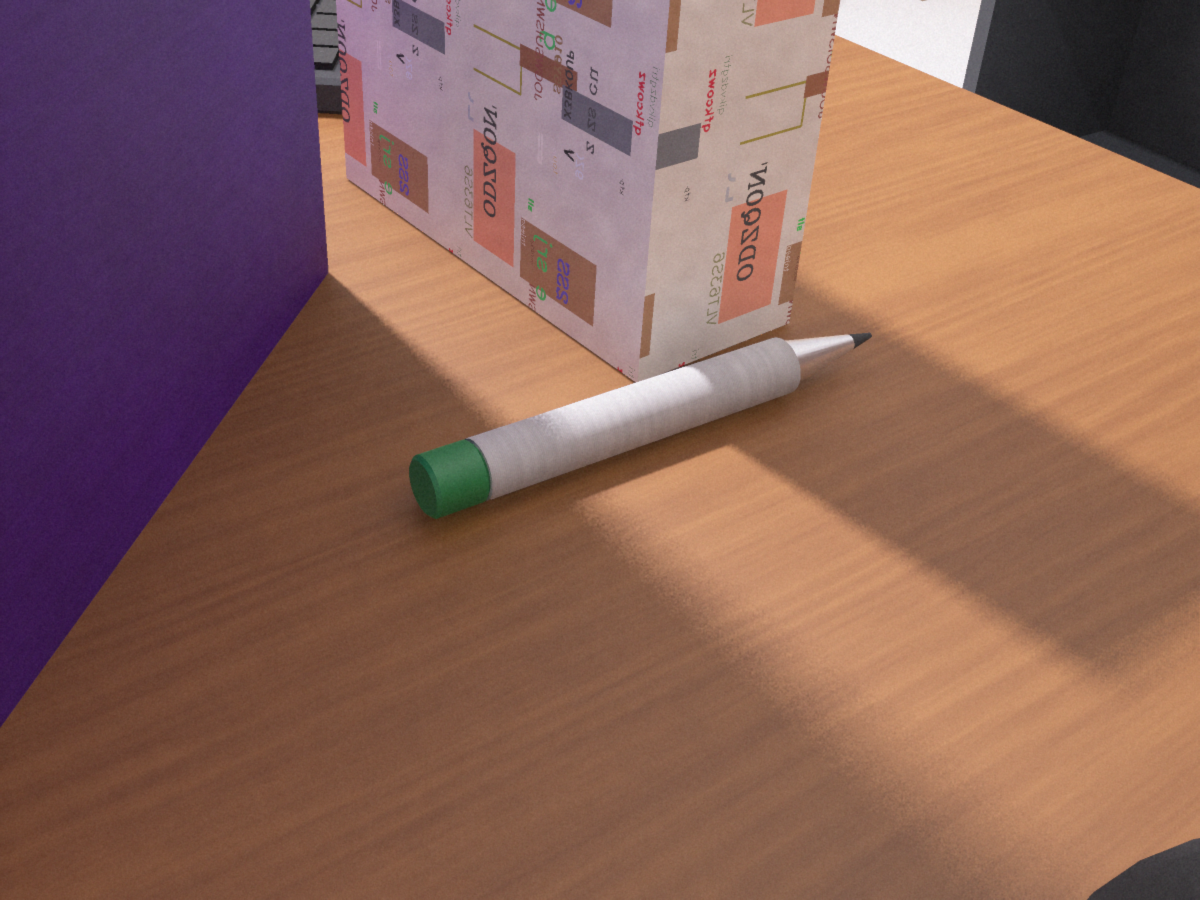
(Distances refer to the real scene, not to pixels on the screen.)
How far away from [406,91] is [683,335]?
0.396 feet

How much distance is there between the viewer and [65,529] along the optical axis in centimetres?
27.1

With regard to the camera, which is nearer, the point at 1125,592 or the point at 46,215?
the point at 46,215

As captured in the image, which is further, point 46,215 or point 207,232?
point 207,232

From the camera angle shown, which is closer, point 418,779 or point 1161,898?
point 1161,898

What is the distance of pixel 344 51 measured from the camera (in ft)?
1.422

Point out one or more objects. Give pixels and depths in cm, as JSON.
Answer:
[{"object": "marker", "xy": [615, 422], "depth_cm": 32.9}]

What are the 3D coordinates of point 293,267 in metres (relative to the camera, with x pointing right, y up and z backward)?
(-0.086, 0.051, -0.379)

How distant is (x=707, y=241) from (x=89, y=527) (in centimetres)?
17.0

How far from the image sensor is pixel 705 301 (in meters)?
0.368

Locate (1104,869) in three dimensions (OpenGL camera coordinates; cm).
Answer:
(9.2, -7.6, -24.5)

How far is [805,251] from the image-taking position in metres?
0.438

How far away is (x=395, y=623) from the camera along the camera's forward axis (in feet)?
0.940

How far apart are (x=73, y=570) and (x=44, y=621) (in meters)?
0.013

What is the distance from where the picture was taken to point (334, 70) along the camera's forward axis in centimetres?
50.7

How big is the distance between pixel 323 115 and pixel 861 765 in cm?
34.5

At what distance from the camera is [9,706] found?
0.851 ft

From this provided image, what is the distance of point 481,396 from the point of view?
1.177 ft
